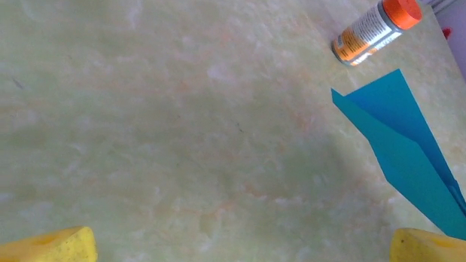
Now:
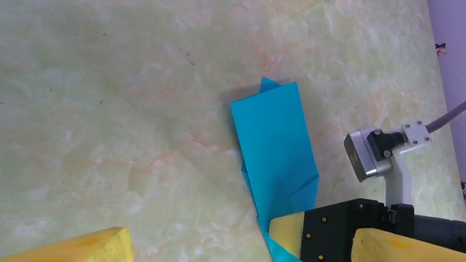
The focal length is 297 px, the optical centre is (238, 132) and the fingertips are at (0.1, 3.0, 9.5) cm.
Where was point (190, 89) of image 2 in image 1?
[241, 151]
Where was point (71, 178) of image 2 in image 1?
[160, 223]
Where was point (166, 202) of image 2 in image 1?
[229, 242]
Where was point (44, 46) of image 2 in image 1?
[140, 128]
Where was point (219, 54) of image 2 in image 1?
[262, 121]
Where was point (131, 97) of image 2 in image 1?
[198, 160]
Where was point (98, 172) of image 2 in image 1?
[178, 217]
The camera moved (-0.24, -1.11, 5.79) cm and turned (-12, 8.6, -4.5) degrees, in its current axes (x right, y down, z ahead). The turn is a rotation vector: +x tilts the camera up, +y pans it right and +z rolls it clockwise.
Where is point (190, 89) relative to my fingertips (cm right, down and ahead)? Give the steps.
In image 1: (241, 151)
Lens distortion: small
Corrected for the turn = (241, 151) rotated by (12, -8.6, 4.5) degrees = (197, 87)
Shift in x = 197 - 190 = 7 px, too small to triangulate
Depth by eye ≈ 23.5 cm
Right of the camera = (x - centre x) · depth / focal length = (190 - 238) · 23.5 / 297 = -3.8 cm
Down from the camera = (y - centre y) · depth / focal length = (89 - 132) · 23.5 / 297 = -3.4 cm
Offset = (right, down, depth) - fingertips = (-3.8, -3.4, 23.5) - (0.1, 3.0, 9.5) = (-3.9, -6.4, 14.0) cm
Would closing now pinch that exact spot? no
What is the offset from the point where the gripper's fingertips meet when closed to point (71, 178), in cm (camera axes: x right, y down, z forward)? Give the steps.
In image 1: (160, 223)
Lens distortion: small
Corrected for the turn = (160, 223) rotated by (12, -8.6, 4.5) degrees = (109, 153)
Shift in x = 109 - 71 = 38 px
Pixels from centre = 109 - 238 = -129 px
Depth = (focal length · move right - pixels from centre · move ahead) / shift = (297 · (-0.24) - (-129) · 5.79) / 38 = (-71.28 - (-746.91)) / 38 = 675.63 / 38 = 17.8 cm
Right of the camera = (x - centre x) · depth / focal length = (71 - 238) · 17.8 / 297 = -10.0 cm
Down from the camera = (y - centre y) · depth / focal length = (178 - 132) · 17.8 / 297 = 2.8 cm
Offset = (right, down, depth) - fingertips = (-10.0, 2.8, 17.8) - (0.1, 3.0, 9.5) = (-10.1, -0.2, 8.3) cm
Would closing now pinch that exact spot? no
